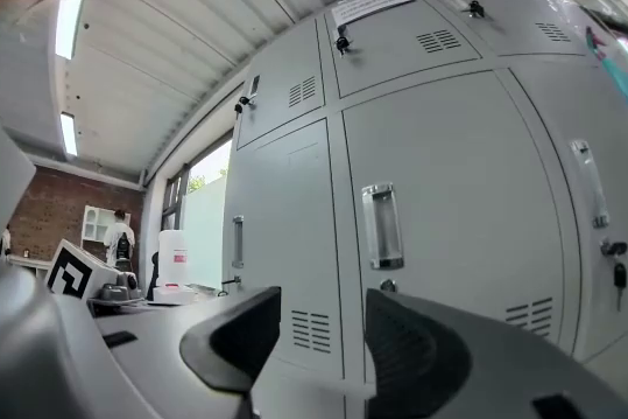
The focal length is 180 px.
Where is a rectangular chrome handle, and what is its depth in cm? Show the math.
Position in the image: (381, 227)
Edge pixels: (376, 184), (387, 268)
Span in the image = sqrt((387 - 376)^2 + (268 - 184)^2) = 85 px
Real span ≈ 10.9 cm
Depth = focal length * real span / span in the image = 180 * 10.9 / 85 = 23.1 cm
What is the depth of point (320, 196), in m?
0.27
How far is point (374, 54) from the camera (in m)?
0.27
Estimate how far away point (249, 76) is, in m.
0.50
